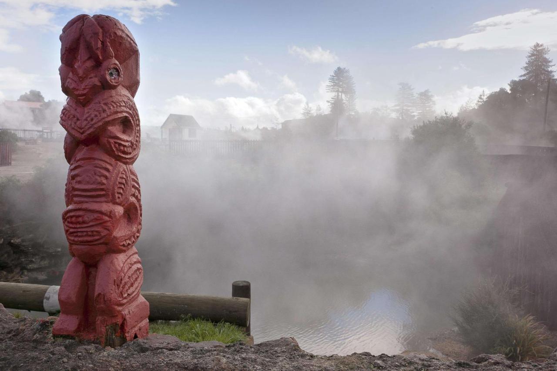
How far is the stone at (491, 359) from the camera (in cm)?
282.4
